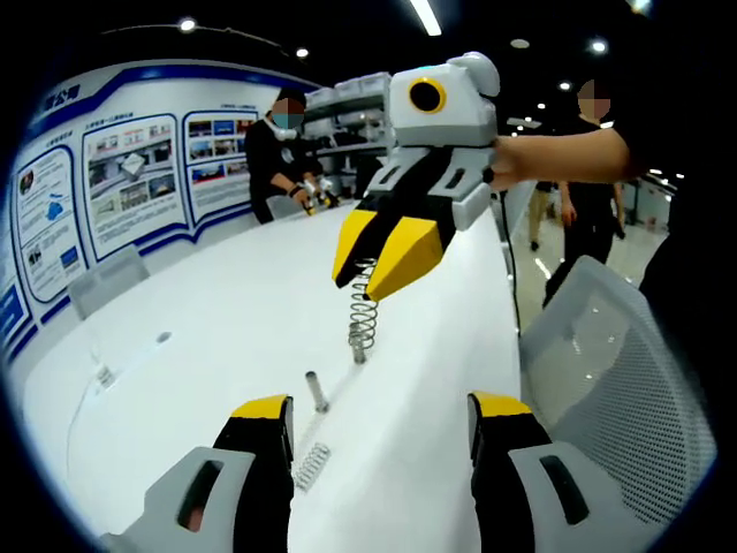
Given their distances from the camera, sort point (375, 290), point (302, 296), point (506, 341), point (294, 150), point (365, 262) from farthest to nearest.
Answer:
1. point (294, 150)
2. point (302, 296)
3. point (506, 341)
4. point (365, 262)
5. point (375, 290)

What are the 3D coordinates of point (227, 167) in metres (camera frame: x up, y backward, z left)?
(1.126, -1.875, 1.450)

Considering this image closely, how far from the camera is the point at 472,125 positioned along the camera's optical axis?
0.130 metres

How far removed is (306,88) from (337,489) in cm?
382.1

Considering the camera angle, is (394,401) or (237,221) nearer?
(394,401)

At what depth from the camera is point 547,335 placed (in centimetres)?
27.2

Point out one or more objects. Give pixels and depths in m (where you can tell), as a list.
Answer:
- bare pin [313, 392]: 0.226 m
- mesh chair [609, 369]
- held spring [363, 304]

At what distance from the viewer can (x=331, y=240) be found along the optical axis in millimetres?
834

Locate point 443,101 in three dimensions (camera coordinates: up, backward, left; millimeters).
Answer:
(121, -126, -46)

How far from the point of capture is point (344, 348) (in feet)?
1.112

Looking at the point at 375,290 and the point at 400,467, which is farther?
the point at 400,467

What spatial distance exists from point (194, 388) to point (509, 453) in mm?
372

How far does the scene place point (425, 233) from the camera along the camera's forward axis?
0.117 m

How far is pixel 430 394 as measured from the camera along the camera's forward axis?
0.842ft

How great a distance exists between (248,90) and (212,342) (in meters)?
2.802

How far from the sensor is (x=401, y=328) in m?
0.373

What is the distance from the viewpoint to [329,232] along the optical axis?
0.936 meters

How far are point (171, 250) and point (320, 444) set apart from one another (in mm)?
2192
